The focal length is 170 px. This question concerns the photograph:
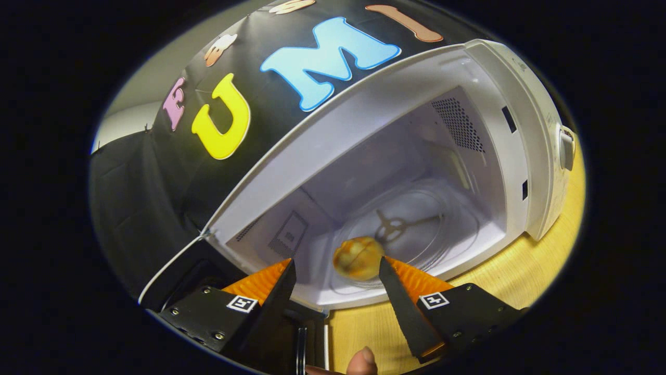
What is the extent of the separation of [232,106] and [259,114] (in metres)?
0.132

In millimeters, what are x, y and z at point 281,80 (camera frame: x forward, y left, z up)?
(360, 160, 370)

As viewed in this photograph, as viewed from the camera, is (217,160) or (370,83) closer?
(370,83)

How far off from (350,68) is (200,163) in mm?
662

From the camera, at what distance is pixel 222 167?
0.507 meters

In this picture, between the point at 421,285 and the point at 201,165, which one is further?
the point at 201,165

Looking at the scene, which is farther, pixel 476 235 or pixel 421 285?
pixel 476 235

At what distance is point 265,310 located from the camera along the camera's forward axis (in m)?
0.064

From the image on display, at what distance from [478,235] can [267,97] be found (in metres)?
0.583

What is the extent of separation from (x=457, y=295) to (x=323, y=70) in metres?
0.522

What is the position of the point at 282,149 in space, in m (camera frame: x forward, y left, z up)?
(0.105, 0.037, 0.034)

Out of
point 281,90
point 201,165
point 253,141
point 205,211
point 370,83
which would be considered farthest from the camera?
point 205,211

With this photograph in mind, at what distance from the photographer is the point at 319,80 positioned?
34.9 cm

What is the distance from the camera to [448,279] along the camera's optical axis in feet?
0.517

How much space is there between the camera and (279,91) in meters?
0.377

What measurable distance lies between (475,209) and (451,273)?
4.02 inches

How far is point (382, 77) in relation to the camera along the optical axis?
7.4cm

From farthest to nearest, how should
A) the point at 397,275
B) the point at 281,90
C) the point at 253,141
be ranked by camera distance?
the point at 253,141 > the point at 281,90 > the point at 397,275

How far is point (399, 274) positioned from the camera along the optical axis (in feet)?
0.344

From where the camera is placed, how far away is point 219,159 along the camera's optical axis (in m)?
0.494

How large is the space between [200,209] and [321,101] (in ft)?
2.373

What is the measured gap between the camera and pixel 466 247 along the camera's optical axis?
0.147 metres

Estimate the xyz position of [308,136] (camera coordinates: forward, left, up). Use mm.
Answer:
(99, 18, 41)
